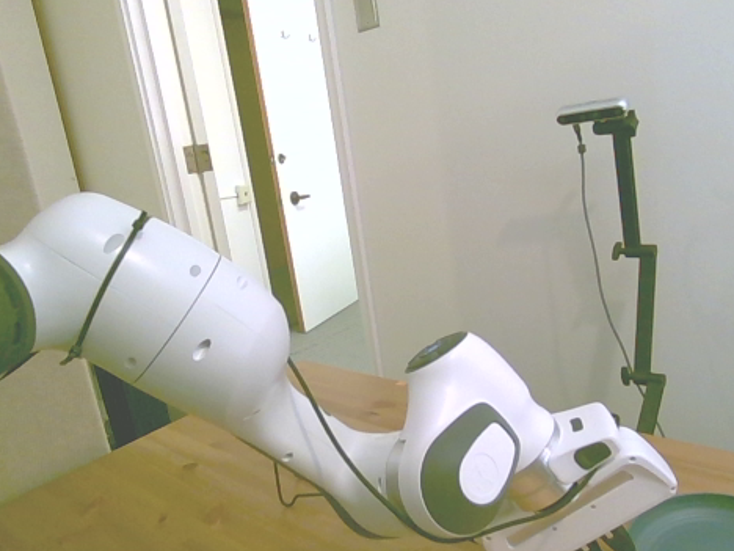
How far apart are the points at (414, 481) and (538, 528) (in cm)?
19.2
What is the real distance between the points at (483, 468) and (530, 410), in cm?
8.9
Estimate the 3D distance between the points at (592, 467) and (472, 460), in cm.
13.3
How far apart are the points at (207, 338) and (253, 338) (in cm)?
3.1
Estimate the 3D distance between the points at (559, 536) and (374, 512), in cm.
19.4
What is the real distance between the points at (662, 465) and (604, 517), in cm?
7.6
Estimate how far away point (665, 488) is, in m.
0.570
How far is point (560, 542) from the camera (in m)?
0.601
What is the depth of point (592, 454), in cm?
55.0
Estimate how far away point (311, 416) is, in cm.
55.6
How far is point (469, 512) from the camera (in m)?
0.479
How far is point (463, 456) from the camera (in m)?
0.485
